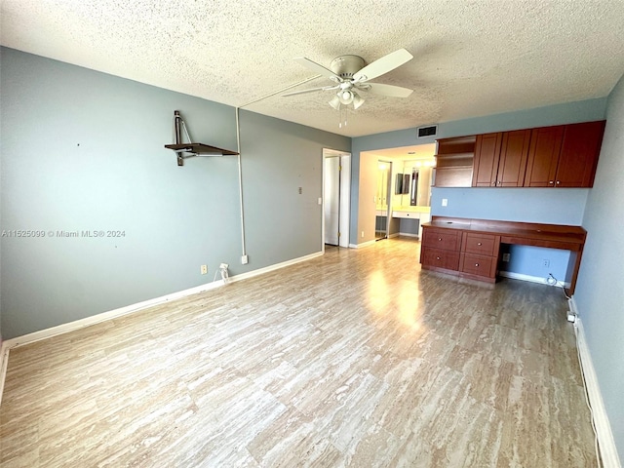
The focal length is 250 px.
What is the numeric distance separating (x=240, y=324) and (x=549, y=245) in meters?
3.88

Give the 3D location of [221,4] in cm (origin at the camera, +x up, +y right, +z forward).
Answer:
(148, -58, 159)

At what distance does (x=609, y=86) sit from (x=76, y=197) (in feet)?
18.7

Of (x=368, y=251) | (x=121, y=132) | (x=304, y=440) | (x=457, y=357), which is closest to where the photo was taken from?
(x=304, y=440)

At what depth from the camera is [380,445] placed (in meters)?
1.35

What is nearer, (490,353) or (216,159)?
(490,353)

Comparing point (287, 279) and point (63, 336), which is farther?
point (287, 279)

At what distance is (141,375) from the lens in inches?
74.2

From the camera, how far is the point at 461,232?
3.82m

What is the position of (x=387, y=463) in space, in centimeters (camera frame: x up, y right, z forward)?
(-117, 38, 126)

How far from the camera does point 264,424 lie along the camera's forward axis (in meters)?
1.48

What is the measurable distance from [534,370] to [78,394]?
3347 mm

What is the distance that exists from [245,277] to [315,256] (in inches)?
67.2

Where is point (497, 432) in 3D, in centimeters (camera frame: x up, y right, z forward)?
(-114, 107, 142)

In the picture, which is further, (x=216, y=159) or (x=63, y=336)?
(x=216, y=159)

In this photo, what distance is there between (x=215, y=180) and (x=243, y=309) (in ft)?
5.87

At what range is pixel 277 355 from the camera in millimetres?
2105

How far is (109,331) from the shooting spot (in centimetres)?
247

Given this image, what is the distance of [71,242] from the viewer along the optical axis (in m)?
2.43

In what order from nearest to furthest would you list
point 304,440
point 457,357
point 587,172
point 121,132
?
point 304,440 < point 457,357 < point 121,132 < point 587,172

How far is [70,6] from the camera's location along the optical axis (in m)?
1.60

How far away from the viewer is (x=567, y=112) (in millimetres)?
3268

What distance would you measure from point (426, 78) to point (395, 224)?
5335 mm
